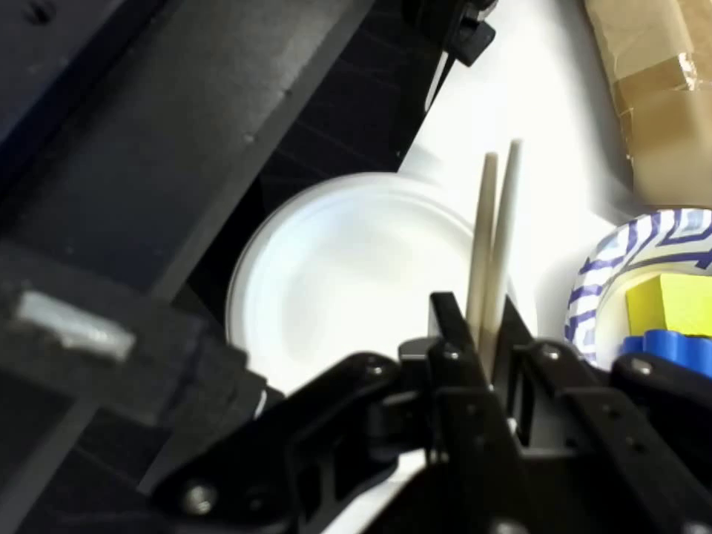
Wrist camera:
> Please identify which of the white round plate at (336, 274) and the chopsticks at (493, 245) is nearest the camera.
the chopsticks
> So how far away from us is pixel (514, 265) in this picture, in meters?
0.290 meters
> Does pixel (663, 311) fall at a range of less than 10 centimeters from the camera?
no
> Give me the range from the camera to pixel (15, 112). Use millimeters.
122 millimeters
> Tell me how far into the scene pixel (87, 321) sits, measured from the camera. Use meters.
0.078 meters
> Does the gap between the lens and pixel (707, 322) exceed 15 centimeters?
yes
